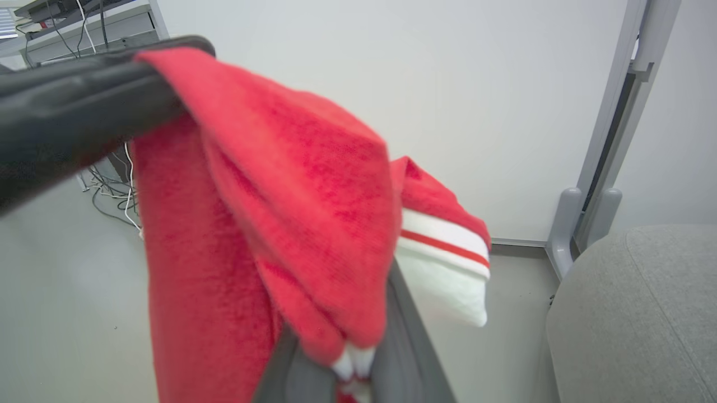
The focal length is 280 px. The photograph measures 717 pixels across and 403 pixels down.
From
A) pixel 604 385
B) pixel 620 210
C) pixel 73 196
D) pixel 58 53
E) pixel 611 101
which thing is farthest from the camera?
pixel 73 196

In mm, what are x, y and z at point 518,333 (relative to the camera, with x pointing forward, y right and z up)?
(589, 359, -294)

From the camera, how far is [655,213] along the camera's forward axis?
22.93 inches

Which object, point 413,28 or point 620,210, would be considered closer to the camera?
point 413,28

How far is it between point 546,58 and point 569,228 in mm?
410

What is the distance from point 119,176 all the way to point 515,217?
194.2 centimetres

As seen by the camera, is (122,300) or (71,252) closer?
(122,300)

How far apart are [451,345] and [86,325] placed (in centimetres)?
99.6

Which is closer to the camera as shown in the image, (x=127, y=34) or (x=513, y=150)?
(x=513, y=150)

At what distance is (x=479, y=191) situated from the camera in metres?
0.672

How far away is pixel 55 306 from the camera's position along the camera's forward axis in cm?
82.6

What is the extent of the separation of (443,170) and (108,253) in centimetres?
125.0

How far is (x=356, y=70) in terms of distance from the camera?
597mm

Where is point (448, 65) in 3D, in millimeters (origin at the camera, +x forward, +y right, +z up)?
(543, 188, 271)

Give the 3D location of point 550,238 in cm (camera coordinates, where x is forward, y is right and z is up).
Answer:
(68.7, 49.9, -9.8)

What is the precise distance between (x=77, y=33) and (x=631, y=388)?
1.534 meters

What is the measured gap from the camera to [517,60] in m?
0.507

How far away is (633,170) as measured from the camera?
1.809 feet

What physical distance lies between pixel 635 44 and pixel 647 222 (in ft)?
1.333

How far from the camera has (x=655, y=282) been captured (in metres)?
0.278

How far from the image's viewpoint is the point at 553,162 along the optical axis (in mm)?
587

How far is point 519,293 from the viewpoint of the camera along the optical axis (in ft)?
2.205

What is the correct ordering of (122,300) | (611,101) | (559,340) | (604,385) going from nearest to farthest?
(604,385) → (559,340) → (611,101) → (122,300)
